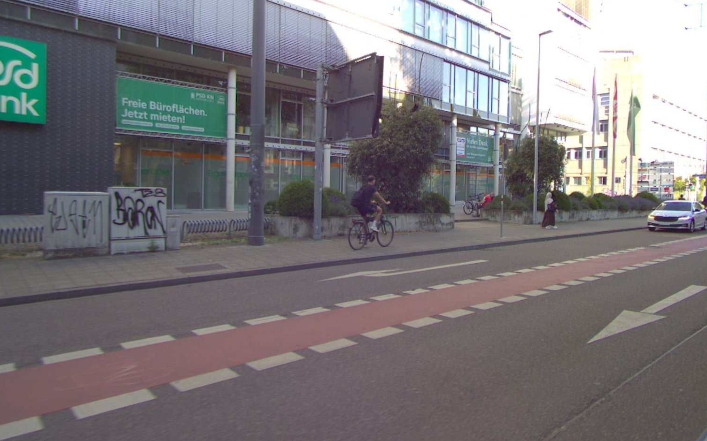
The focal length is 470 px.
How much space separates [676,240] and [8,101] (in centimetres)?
2258

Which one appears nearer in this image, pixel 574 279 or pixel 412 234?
pixel 574 279

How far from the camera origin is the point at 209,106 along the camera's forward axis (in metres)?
20.1

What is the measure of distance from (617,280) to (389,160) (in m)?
8.83

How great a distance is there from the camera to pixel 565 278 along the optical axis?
8.63 m

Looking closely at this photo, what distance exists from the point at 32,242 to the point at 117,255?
9.57ft

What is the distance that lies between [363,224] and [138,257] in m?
5.47

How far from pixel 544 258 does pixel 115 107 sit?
16.0 metres

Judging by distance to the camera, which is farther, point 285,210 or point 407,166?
point 407,166

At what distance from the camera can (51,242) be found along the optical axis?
9172 mm

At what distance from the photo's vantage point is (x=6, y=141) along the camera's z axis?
1506 centimetres

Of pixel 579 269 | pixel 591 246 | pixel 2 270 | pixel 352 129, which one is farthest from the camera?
pixel 591 246

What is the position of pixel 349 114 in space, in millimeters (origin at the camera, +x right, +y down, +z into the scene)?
(-110, -2877, 12933)

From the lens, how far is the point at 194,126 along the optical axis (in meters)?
19.7

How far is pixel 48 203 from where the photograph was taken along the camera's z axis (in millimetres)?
9063

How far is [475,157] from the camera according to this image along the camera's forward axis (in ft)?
110

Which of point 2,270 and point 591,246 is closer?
point 2,270

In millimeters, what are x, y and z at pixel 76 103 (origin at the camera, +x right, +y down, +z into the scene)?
(-9829, -4001, 16277)

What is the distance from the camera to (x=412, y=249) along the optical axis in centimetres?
1235

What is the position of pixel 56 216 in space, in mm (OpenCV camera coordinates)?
(-5884, -83, 9191)

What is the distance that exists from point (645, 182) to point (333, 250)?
121ft

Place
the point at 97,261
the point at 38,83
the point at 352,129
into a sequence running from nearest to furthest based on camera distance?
the point at 97,261 < the point at 352,129 < the point at 38,83

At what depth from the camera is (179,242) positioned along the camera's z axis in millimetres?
11721
